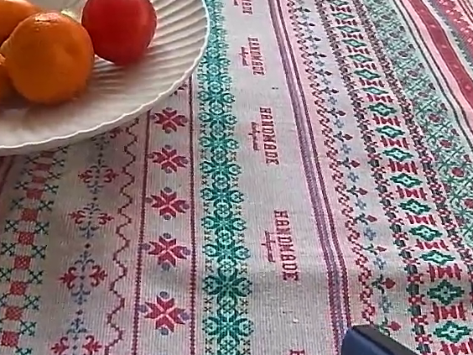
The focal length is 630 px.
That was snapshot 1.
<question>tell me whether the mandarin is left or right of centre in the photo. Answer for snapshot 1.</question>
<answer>Left</answer>
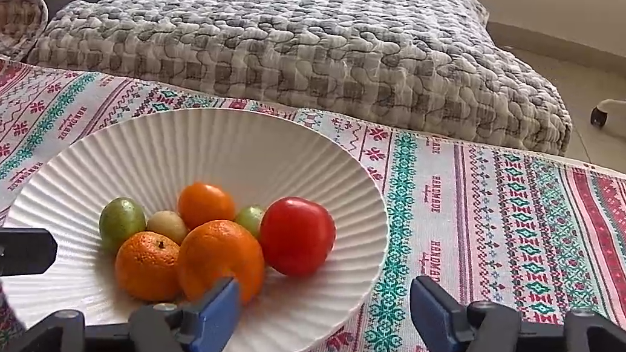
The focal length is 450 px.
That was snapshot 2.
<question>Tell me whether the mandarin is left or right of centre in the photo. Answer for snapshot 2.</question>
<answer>Left</answer>
